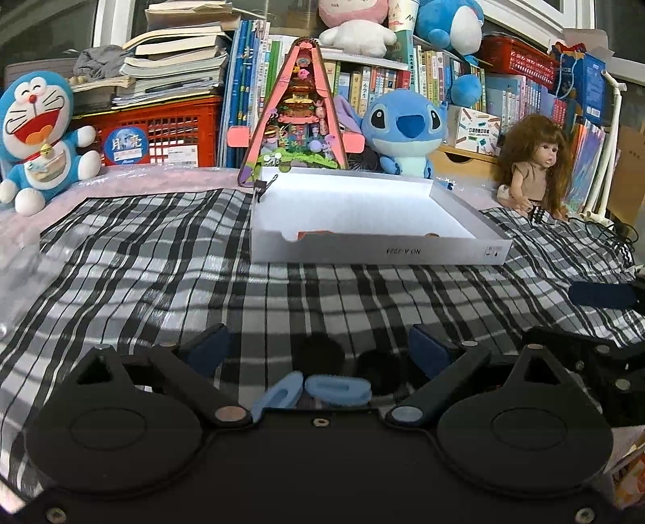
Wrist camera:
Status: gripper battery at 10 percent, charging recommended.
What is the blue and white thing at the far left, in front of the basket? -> A Doraemon plush toy
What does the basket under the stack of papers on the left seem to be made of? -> It seems to be made of orange-red plastic.
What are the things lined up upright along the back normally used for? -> They are books, normally used for reading.
Say the depth of the point at x=86, y=299. Use a full sentence. -> The distance between the lens and the point at x=86, y=299 is 0.198 m.
How far is the white shallow box at x=375, y=250 from me, looking through this camera? Use a full sentence. -> The camera's distance to the white shallow box at x=375, y=250 comes out to 0.280 m.
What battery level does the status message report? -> The status message reports a battery level of 10 percent.
If you measured from the camera, would the red crayon at x=301, y=235 or the red crate at x=161, y=135 be closer? Use a full sentence. -> Of the red crayon at x=301, y=235 and the red crate at x=161, y=135, the shallower in depth is the red crayon.
